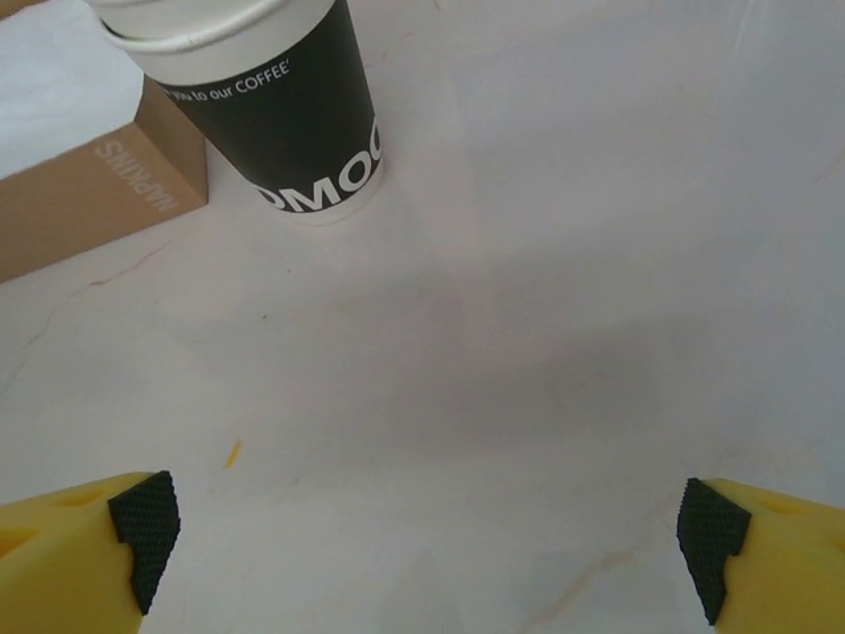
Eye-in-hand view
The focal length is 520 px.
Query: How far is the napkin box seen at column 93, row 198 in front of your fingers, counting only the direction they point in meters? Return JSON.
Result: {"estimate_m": 0.187}
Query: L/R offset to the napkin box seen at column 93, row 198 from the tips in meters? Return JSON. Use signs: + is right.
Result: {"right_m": -0.167}
